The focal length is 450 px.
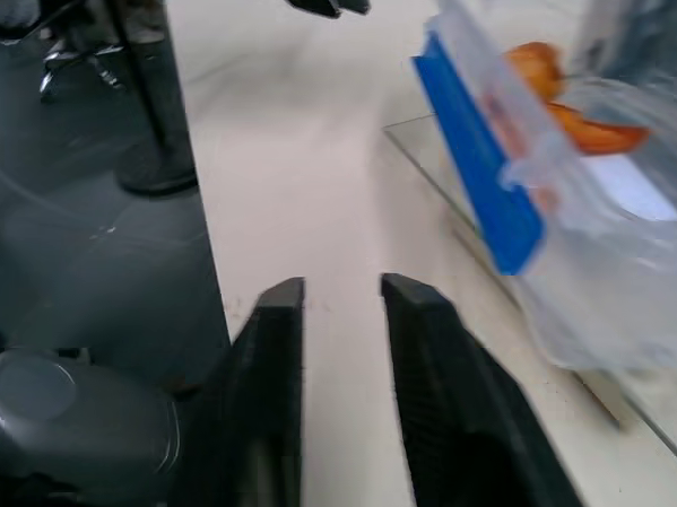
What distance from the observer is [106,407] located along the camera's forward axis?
1.104 feet

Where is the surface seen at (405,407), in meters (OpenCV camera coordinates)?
(0.012, 0.028, 0.081)

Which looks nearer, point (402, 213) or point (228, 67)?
point (402, 213)

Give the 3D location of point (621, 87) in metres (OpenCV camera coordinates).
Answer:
(0.164, -0.097, 0.263)

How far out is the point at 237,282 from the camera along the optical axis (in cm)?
22.4

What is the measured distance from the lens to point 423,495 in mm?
72

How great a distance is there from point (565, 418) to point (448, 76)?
0.15m

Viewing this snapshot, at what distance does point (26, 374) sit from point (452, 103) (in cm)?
32.1

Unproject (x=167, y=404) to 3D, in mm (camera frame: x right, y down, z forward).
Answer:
(-154, 137, 396)

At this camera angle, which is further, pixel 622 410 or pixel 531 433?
pixel 622 410

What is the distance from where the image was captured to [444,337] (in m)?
0.07

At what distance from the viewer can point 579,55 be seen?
286 mm

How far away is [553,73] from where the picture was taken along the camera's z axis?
0.804 feet

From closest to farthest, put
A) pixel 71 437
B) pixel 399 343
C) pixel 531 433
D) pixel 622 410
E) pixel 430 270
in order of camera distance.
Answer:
pixel 531 433 → pixel 399 343 → pixel 622 410 → pixel 430 270 → pixel 71 437

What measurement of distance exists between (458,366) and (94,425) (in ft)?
1.11

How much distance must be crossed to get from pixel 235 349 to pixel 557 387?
0.15 m

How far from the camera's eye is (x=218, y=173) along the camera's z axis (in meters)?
0.29

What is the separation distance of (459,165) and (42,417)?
307mm

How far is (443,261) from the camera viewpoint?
0.23 m

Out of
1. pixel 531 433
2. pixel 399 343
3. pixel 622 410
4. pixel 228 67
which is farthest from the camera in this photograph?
pixel 228 67

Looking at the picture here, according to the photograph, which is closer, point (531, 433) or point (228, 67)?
point (531, 433)

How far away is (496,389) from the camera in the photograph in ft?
0.21

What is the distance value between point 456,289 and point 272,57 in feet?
0.98
